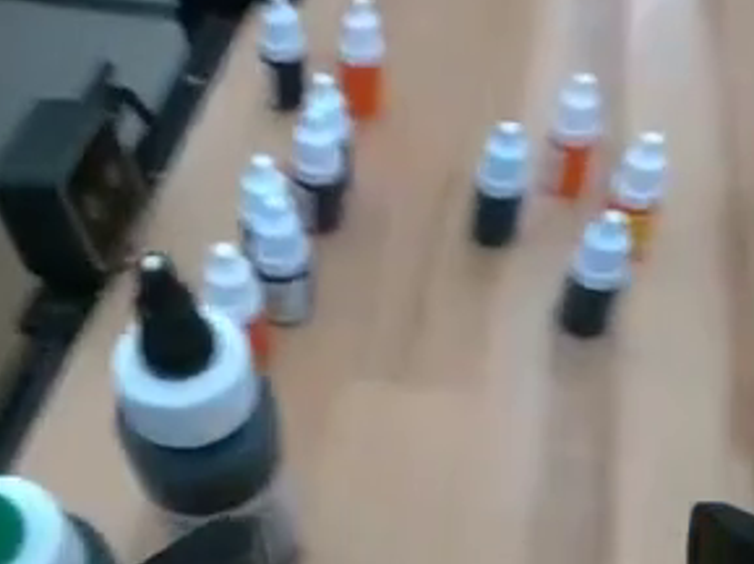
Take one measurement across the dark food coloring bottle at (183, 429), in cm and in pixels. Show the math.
Actual span ≈ 3.2 cm
Edges: (122, 439), (276, 414)
Span in pixels = √((276 - 122)² + (439 - 414)²) = 156 px
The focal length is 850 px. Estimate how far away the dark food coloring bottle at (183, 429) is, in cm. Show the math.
Distance from the camera = focal length × actual span / span in pixels = 850 × 3.2 / 156 = 17.4 cm
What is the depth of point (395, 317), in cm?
30.4
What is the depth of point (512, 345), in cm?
29.7
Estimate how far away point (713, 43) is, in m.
0.414
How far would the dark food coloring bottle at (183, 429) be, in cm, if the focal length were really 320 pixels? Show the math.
Distance from the camera = focal length × actual span / span in pixels = 320 × 3.2 / 156 = 6.6 cm
